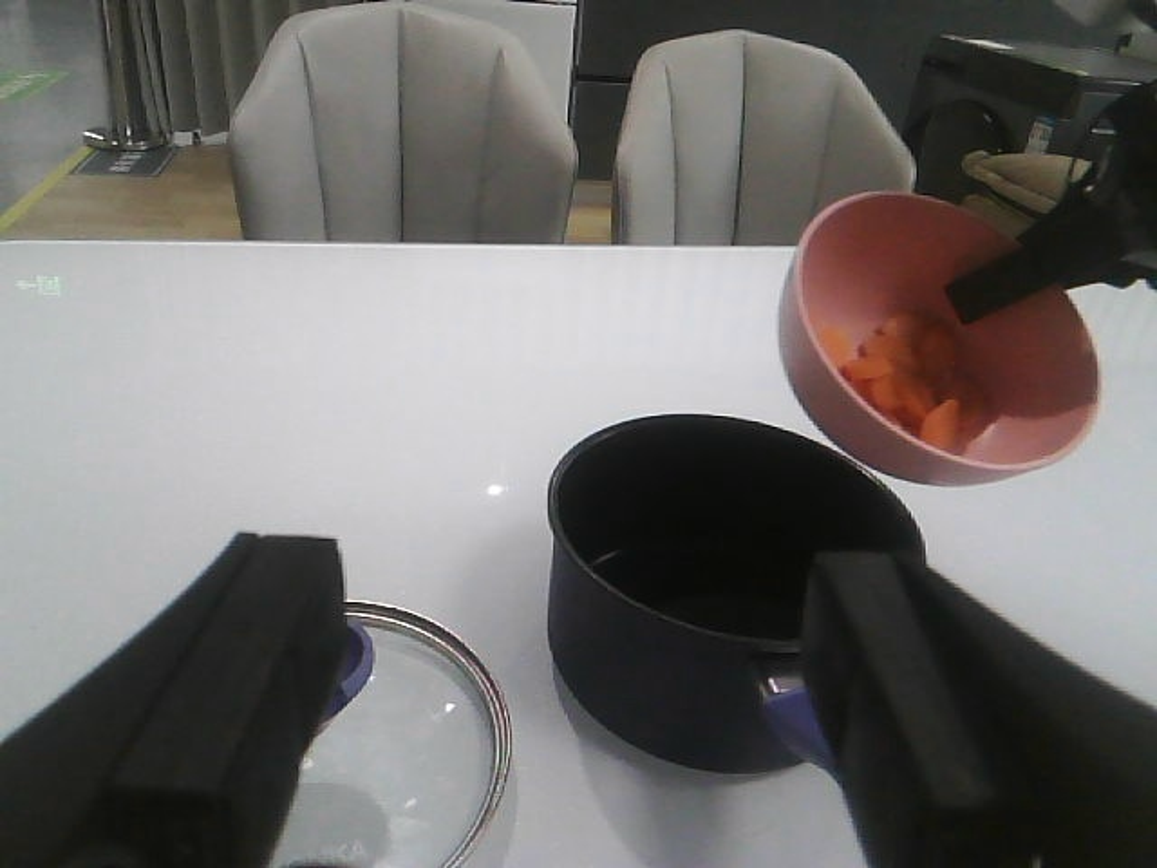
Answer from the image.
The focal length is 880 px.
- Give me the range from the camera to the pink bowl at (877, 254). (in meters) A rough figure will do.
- 0.38 meters
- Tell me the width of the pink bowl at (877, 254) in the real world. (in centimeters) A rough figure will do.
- 12 centimeters
